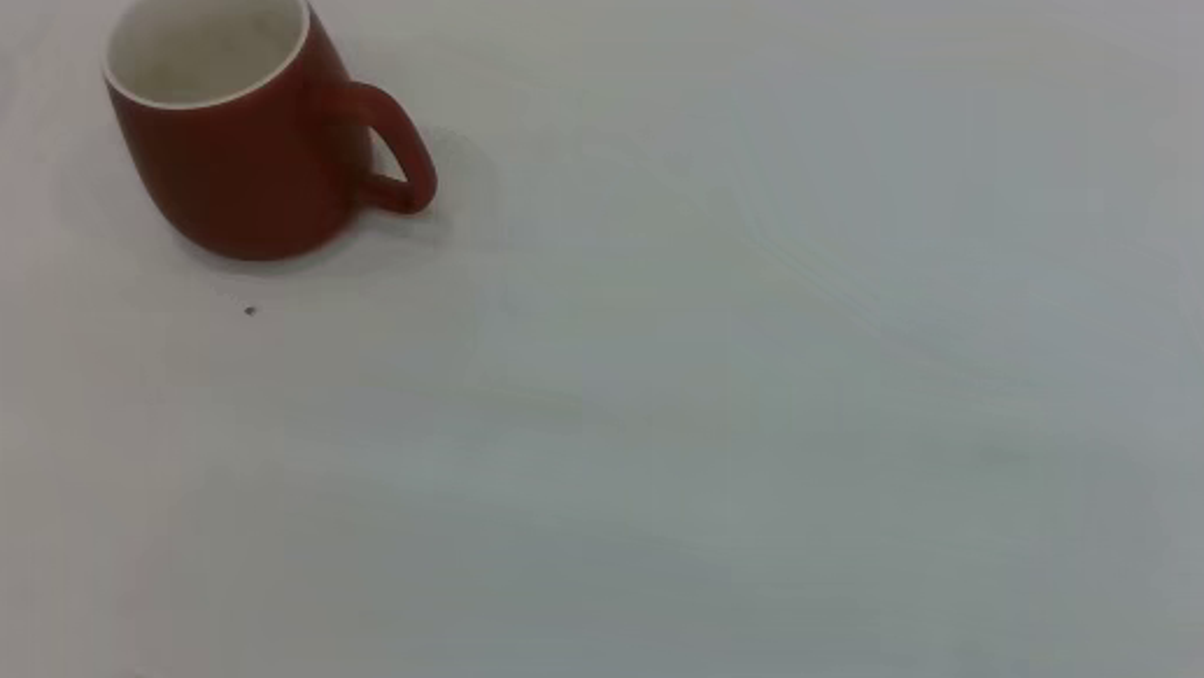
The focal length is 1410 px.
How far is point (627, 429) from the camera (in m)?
0.559
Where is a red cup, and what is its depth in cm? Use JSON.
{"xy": [248, 124], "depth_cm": 52.9}
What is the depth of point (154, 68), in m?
0.555
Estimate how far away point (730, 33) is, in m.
0.664
